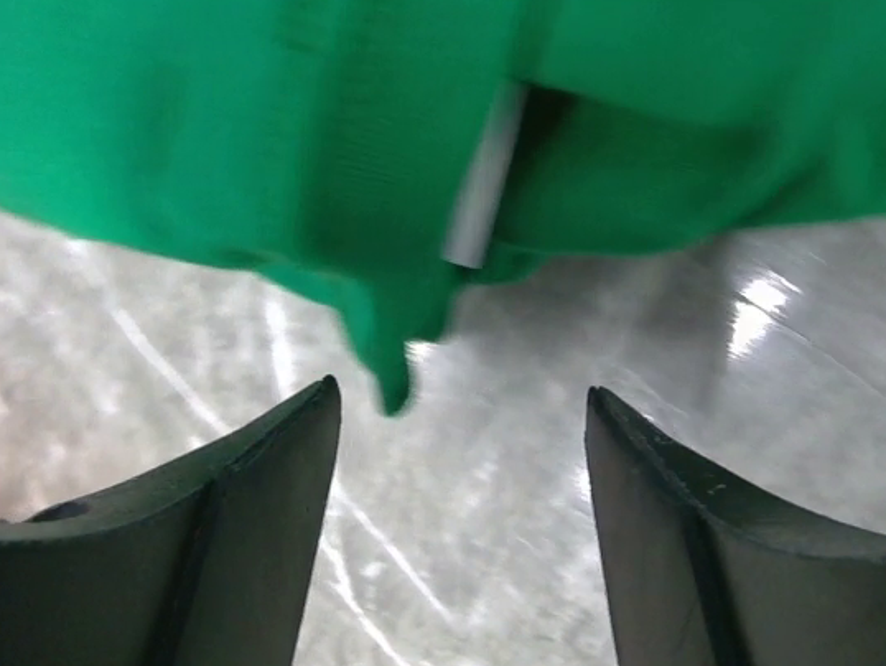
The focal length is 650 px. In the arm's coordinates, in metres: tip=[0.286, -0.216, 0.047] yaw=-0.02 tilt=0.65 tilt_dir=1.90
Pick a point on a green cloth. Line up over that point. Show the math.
Green cloth: pixel (216, 94)
Spot straight below the gripper: (498, 352)
Error right in the image ≈ -0.013 m
Error up in the image ≈ 0.063 m
Image right, in the arm's axes = (cos(yaw), sin(yaw)) = (cos(-0.02), sin(-0.02)) = (1.000, -0.020)
Image up, in the arm's axes = (-sin(yaw), cos(yaw)) = (0.020, 1.000)
Move = error right · image right + error up · image up = -0.013 · (1.000, -0.020) + 0.063 · (0.020, 1.000) = (-0.012, 0.063) m
New position = tip + move = (0.286, -0.216) + (-0.012, 0.063) = (0.274, -0.153) m
Distance to move = √((-0.012)² + 0.063²) = 0.064 m
Lined up to begin with (within 0.02 m)? 0.064 ≥ 0.02, so no
